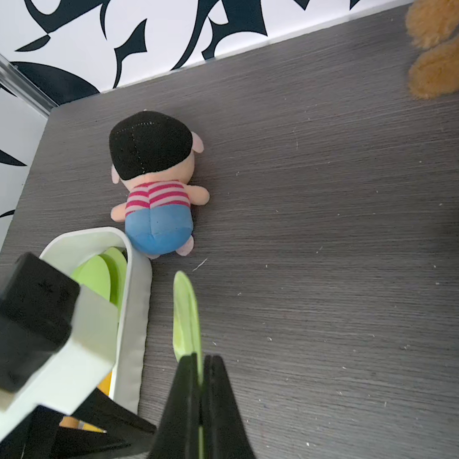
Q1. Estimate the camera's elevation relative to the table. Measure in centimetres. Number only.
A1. 31.4

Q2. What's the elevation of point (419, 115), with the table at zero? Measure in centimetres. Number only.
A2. 0.0

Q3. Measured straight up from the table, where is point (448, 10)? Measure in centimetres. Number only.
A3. 12.2

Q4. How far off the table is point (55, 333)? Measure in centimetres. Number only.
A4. 24.3

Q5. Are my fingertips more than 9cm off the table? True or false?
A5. true

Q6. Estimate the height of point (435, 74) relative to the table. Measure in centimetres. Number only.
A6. 2.8

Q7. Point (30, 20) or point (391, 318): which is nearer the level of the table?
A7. point (391, 318)

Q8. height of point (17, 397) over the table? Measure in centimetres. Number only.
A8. 23.7

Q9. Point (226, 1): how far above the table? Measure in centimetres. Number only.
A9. 6.9

